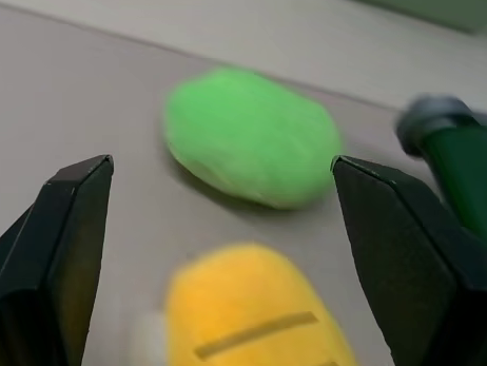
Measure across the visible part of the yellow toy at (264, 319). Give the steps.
Real span ~ 6.5 cm
Edges: (164, 319), (333, 319)
Apparent span = 333 - 164 = 169 px
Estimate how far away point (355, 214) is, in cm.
9.4
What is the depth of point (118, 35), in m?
0.309
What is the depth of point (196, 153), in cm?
21.6
